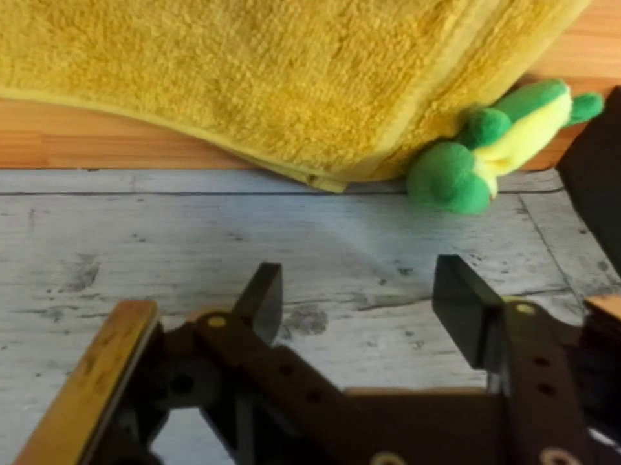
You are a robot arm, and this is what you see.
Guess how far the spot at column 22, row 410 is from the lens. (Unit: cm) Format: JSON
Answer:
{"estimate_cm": 12.7}
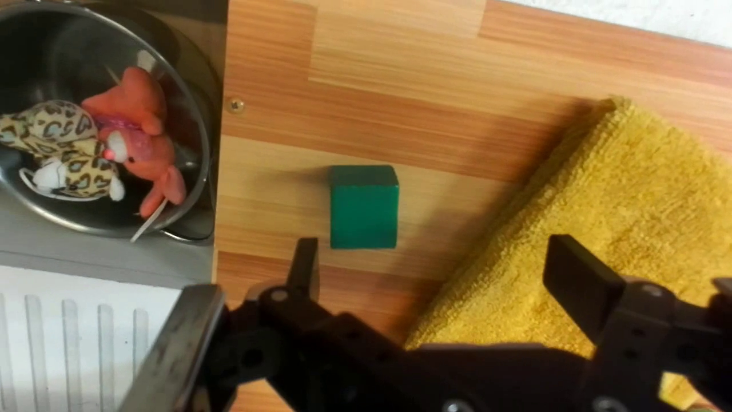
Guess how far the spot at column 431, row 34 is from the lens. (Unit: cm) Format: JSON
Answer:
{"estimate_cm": 18.0}
